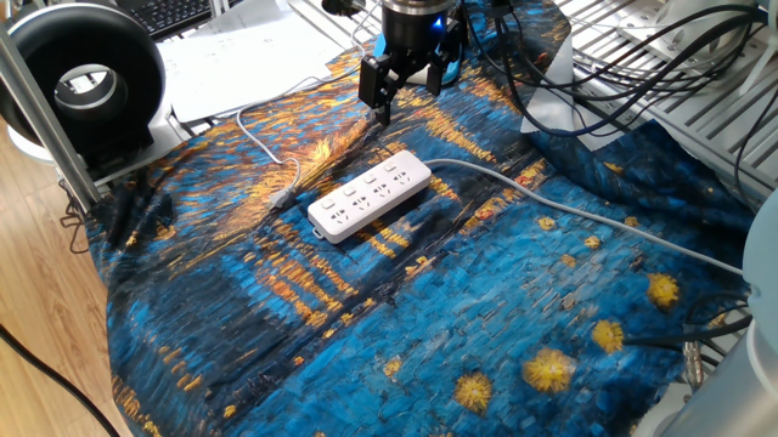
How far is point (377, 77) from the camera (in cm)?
64.3
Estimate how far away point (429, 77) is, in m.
0.747
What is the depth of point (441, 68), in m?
0.720
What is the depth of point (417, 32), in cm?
61.4
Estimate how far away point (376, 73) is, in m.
0.638
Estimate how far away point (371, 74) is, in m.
0.642
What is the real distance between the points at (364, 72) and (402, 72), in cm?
4.7
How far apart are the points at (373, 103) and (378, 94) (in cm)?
1.3
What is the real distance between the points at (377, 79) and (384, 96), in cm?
3.5
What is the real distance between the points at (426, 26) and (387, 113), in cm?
12.8
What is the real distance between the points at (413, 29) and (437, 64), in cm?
9.5
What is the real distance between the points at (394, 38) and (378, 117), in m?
0.110
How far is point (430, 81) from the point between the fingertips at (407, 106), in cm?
4.6
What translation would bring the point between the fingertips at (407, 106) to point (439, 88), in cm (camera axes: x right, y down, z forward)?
4.2, -2.5, 0.3
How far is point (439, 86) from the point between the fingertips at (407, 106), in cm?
4.9
